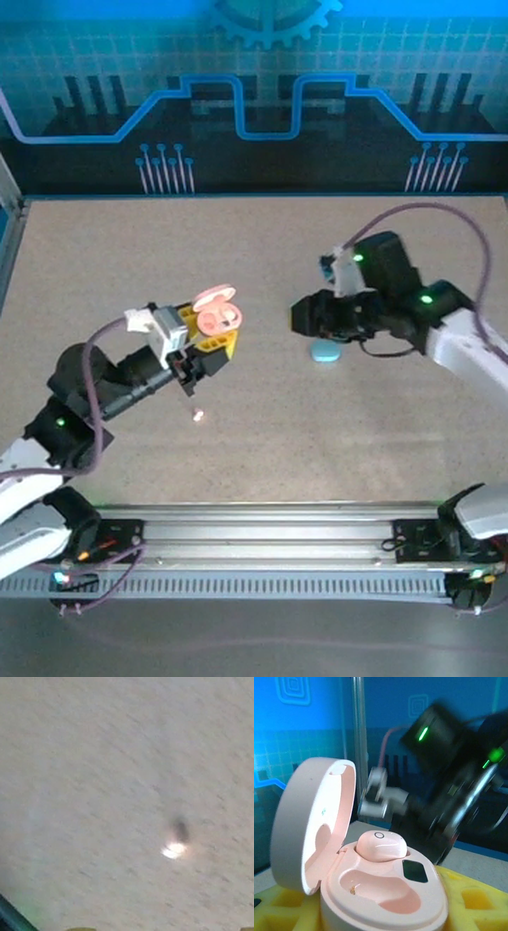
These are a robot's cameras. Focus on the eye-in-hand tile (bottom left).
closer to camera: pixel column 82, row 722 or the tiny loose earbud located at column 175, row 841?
the tiny loose earbud located at column 175, row 841
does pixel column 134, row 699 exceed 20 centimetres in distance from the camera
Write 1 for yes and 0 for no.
1
